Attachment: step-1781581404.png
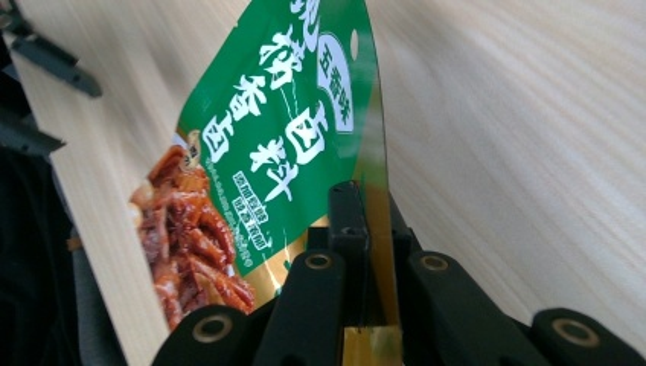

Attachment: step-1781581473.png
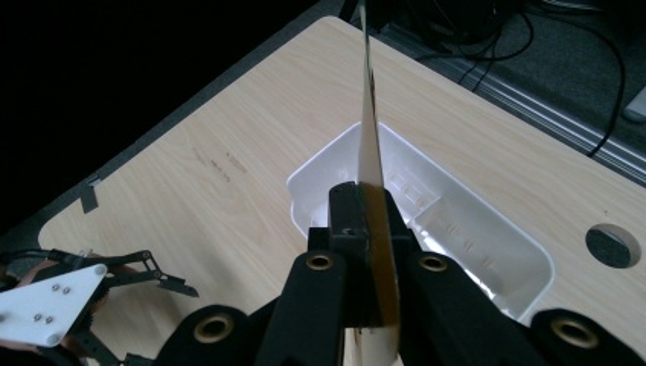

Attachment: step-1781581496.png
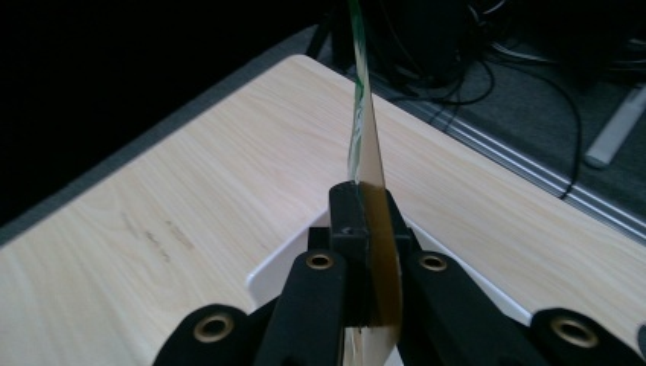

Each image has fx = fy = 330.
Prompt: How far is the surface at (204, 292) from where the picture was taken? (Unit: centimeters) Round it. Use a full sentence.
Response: The range from the camera to the surface at (204, 292) is 33 cm.

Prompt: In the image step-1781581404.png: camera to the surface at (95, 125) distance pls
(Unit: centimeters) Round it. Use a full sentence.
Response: Measured from the camera, the surface at (95, 125) is 27 cm away.

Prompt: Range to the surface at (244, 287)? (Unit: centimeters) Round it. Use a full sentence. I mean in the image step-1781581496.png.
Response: The distance between the lens and the surface at (244, 287) is 33 cm.

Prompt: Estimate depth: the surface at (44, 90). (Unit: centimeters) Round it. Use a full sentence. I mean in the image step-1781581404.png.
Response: From where the picture was taken, the surface at (44, 90) is about 30 cm away.

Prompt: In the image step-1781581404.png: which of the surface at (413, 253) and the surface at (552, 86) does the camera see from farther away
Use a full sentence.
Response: Given the surface at (413, 253) and the surface at (552, 86), the farther one from the lens is the surface at (552, 86).

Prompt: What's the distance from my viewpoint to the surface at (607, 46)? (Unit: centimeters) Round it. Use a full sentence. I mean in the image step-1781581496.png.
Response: From where the picture was taken, the surface at (607, 46) is about 118 cm away.

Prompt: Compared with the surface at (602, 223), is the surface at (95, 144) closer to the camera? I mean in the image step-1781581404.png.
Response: no

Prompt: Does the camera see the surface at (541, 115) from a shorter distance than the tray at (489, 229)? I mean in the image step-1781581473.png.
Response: no

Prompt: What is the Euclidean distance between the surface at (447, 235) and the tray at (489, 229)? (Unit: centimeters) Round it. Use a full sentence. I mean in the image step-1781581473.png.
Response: The real-world distance between the surface at (447, 235) and the tray at (489, 229) is approximately 6 cm.

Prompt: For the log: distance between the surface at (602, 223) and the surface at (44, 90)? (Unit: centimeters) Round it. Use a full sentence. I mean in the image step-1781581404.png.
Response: The distance of the surface at (602, 223) from the surface at (44, 90) is about 42 cm.

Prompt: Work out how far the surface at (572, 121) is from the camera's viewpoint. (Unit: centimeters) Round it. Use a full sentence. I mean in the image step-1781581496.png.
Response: Seen from the camera, the surface at (572, 121) lies at a depth of 126 cm.

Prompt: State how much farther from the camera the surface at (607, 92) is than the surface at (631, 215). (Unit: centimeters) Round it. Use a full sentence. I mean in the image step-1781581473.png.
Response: The additional distance from the camera to the surface at (607, 92), beyond the surface at (631, 215), is 83 cm.

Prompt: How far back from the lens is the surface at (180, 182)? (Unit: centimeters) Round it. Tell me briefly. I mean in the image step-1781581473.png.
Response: The surface at (180, 182) is at a depth of 49 cm.

